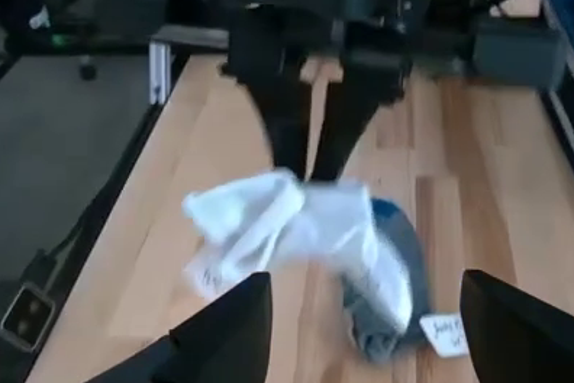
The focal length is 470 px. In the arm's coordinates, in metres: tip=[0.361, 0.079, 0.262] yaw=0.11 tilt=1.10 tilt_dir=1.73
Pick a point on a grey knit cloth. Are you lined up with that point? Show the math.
Grey knit cloth: at (380, 340)
Spot straight below the gripper: below the image
Offset right in the image ≈ 0.005 m
Offset up in the image ≈ 0.113 m
Image right, in the arm's axes = (cos(yaw), sin(yaw)) = (cos(0.11), sin(0.11)) = (0.994, 0.110)
Image up, in the arm's axes = (-sin(yaw), cos(yaw)) = (-0.110, 0.994)
Move = offset right · image right + offset up · image up = 0.005 · (0.994, 0.110) + 0.113 · (-0.110, 0.994) = (-0.007, 0.113) m
Goal = tip + move = (0.361, 0.079) + (-0.007, 0.113) = (0.354, 0.192) m
Length of the move = √((-0.007)² + 0.113²) = 0.113 m
Lined up (within 0.02 m)? 0.113 ≥ 0.02, so no
